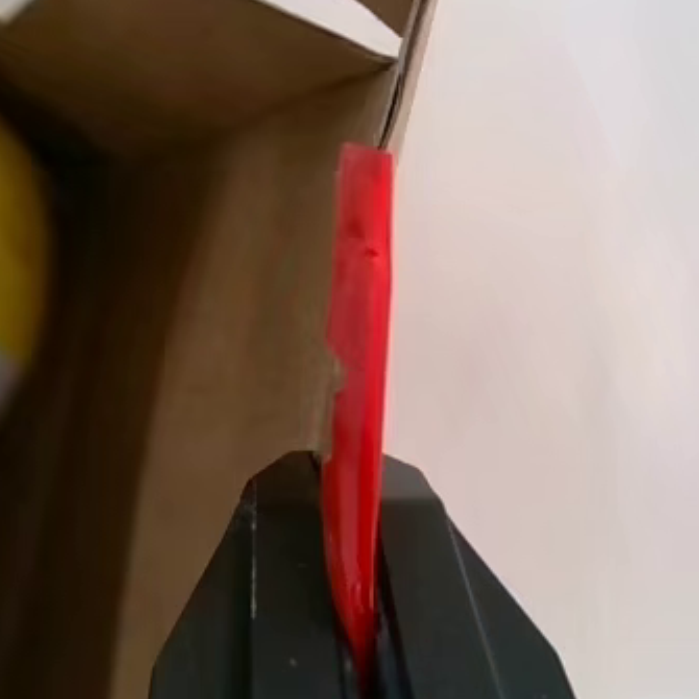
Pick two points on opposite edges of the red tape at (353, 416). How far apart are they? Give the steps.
Actual size ≈ 4.3 cm
Edge pixels: (342, 627), (369, 146)
Apparent size = √((369 - 342)² + (627 - 146)²) = 482 px
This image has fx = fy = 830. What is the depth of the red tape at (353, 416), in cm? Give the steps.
Distance from the camera = focal length · actual size / apparent size = 830 · 4.3 / 482 = 7.4 cm
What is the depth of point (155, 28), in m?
0.128
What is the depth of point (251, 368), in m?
0.123
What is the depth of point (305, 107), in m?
0.131
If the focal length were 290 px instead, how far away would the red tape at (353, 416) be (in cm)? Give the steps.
Distance from the camera = focal length · actual size / apparent size = 290 · 4.3 / 482 = 2.6 cm
